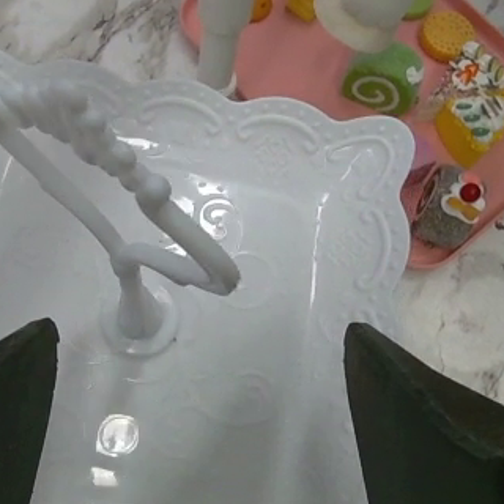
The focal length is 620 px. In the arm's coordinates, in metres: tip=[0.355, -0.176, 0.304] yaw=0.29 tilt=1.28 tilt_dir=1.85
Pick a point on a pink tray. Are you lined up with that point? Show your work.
Pink tray: pixel (287, 55)
Going straight down, the gripper lands at: (199, 366)
Error right in the picture ≈ 0.068 m
Error up in the picture ≈ 0.320 m
Picture right, in the arm's axes = (cos(yaw), sin(yaw)) = (cos(0.29), sin(0.29)) = (0.958, 0.286)
Picture up, in the arm's axes = (-sin(yaw), cos(yaw)) = (-0.286, 0.958)
Move = error right × picture right + error up × picture up = 0.068 × (0.958, 0.286) + 0.320 × (-0.286, 0.958) = (-0.026, 0.326) m
Goal = tip + move = (0.355, -0.176) + (-0.026, 0.326) = (0.329, 0.150) m
Length of the move = √((-0.026)² + 0.326²) = 0.327 m
Lined up (within 0.02 m)? 0.327 ≥ 0.02, so no
